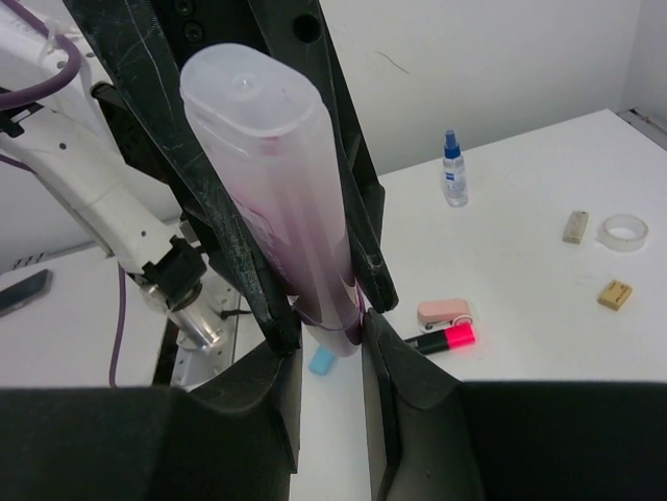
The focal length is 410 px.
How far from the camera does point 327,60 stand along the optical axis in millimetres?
117

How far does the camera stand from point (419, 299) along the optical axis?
552 mm

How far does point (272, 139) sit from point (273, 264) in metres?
0.037

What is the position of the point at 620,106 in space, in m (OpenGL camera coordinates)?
(0.572, 0.297, -0.823)

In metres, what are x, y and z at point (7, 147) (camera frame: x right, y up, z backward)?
(-0.315, 0.100, -0.386)

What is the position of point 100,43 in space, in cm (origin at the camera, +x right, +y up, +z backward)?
(-6.5, 5.7, -11.0)

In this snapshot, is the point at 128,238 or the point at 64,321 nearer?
the point at 128,238

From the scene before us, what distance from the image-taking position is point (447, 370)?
0.470 m

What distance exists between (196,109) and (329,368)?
0.474 metres

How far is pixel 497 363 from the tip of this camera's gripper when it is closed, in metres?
0.373

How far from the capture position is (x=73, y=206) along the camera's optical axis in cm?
43.3

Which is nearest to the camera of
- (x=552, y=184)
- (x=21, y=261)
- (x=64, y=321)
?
(x=552, y=184)

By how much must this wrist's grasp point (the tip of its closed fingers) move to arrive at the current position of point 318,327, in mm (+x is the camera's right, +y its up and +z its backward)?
(-4, 2, 29)

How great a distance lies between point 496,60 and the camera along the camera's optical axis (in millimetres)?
746

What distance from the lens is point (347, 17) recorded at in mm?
680

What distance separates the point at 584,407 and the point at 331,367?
0.499 meters

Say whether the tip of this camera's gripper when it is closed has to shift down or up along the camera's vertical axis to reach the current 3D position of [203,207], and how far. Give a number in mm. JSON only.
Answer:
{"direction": "up", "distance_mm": 35}

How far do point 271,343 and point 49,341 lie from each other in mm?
779

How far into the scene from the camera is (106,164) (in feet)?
1.453

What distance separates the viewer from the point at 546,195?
0.620 m

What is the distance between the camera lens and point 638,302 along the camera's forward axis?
1.515 feet

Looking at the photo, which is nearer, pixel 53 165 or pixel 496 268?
pixel 53 165

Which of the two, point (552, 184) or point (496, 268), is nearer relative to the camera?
point (496, 268)

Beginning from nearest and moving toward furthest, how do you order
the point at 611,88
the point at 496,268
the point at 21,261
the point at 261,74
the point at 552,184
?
the point at 261,74 < the point at 496,268 < the point at 552,184 < the point at 611,88 < the point at 21,261

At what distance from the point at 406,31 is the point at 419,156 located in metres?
0.249

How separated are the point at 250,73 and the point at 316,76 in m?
0.051

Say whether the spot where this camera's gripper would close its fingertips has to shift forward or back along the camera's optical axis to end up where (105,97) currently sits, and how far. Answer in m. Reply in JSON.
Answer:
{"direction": "forward", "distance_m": 0.109}
